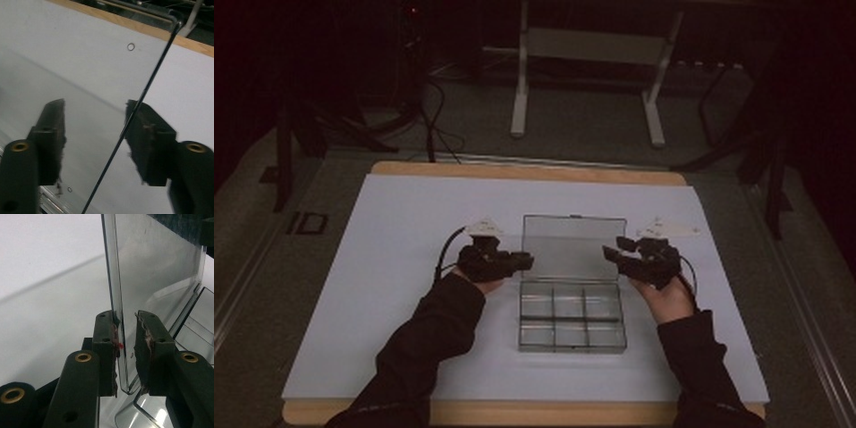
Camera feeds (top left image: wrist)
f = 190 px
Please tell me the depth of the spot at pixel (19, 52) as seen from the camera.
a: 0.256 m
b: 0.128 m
b
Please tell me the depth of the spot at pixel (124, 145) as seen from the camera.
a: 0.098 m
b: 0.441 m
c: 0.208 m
c
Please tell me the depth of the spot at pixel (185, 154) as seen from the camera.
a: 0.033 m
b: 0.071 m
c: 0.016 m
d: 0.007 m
b
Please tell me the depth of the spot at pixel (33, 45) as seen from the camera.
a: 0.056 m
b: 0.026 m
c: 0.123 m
c
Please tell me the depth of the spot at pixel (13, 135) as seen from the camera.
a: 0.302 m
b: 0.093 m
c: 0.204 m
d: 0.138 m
d
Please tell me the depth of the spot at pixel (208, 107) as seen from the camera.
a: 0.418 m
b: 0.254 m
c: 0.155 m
b
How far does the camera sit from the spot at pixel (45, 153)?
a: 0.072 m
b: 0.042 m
a
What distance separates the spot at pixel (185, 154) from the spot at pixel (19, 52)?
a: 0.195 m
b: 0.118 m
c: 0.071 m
b
